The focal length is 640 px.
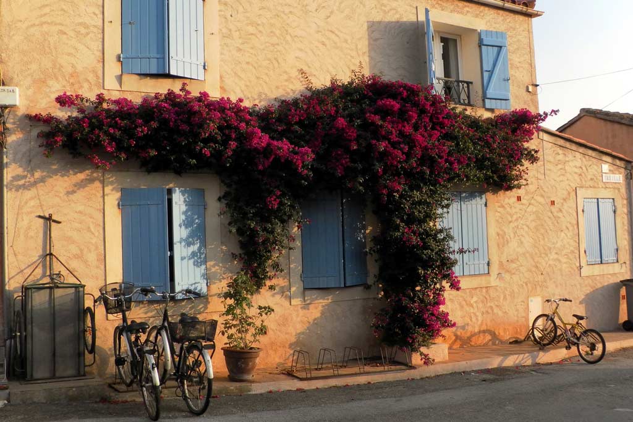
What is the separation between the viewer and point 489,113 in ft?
37.5

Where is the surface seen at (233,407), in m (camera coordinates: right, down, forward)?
(-0.91, 2.16, 7.08)

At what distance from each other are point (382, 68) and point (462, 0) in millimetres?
2267

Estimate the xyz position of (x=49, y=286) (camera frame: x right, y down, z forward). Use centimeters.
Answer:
(-309, 88, 745)

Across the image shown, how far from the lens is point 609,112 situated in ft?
54.3

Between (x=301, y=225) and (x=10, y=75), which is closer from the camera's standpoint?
(x=10, y=75)

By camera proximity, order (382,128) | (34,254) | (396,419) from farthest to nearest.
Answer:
(382,128) > (34,254) > (396,419)

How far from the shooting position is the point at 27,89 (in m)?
7.94

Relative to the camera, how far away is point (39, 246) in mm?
7840

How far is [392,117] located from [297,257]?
2.46m

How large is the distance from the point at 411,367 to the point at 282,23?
17.6 ft

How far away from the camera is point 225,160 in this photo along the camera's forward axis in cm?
848

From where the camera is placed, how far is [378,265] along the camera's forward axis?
10.0 meters

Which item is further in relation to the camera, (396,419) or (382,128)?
(382,128)

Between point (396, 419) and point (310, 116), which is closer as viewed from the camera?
point (396, 419)

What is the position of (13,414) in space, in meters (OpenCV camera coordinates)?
(-3.06, 2.06, 6.52)

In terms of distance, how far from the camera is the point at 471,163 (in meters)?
10.3

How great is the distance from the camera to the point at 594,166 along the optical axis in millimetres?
12656

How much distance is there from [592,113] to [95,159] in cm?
1369

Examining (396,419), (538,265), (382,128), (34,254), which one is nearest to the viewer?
(396,419)

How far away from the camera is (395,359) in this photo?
375 inches

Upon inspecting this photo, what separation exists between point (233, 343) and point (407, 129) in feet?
12.7

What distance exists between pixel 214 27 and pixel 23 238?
3811 mm
